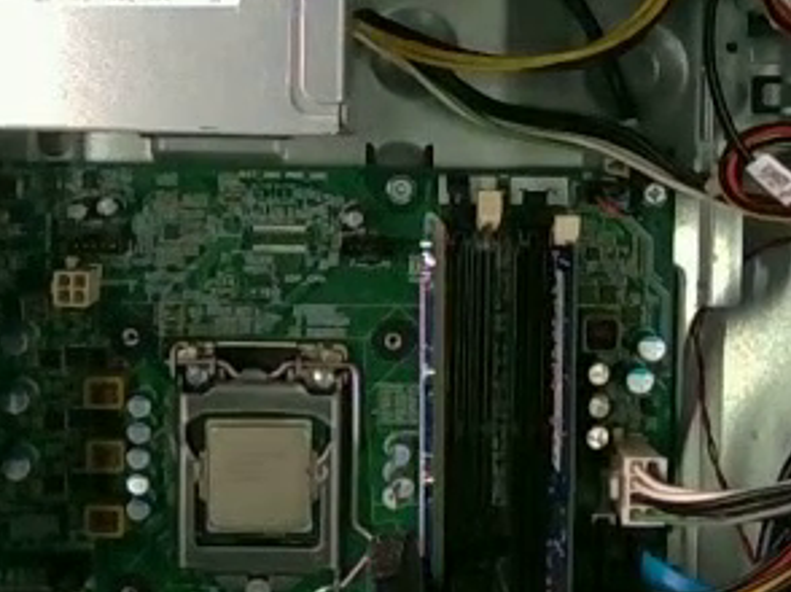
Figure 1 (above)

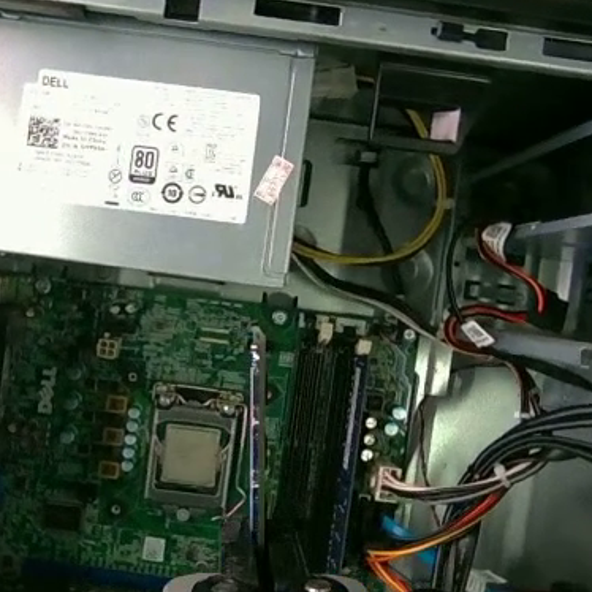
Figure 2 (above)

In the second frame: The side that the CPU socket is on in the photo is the left.
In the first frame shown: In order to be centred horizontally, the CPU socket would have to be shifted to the right.
